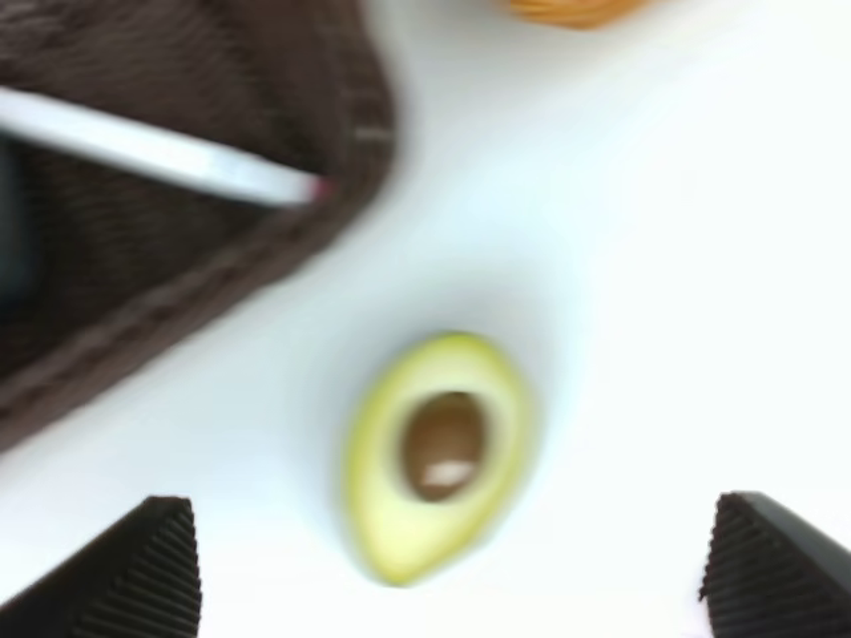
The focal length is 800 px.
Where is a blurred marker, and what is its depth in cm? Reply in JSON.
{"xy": [161, 149], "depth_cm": 29.3}
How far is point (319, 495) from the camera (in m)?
0.310
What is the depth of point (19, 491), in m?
0.314
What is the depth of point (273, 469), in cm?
31.1
